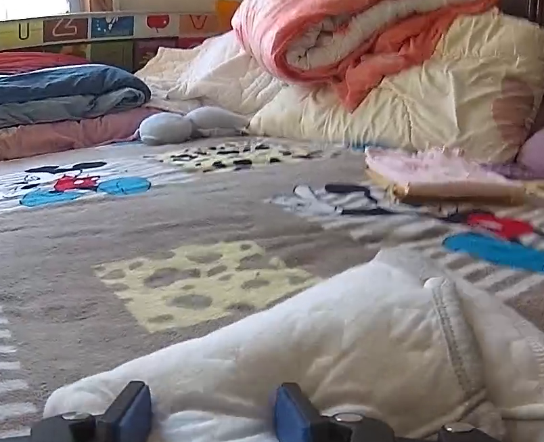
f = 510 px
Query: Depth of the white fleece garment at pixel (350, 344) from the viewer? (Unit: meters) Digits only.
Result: 0.155
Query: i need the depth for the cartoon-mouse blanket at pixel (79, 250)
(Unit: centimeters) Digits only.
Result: 42.3
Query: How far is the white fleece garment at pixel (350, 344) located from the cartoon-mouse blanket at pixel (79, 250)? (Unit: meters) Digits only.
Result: 0.332
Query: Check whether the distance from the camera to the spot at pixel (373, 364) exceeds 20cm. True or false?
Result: false
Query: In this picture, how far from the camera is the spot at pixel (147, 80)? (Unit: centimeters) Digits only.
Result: 144.6
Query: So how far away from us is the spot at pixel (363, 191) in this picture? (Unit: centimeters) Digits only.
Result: 61.9
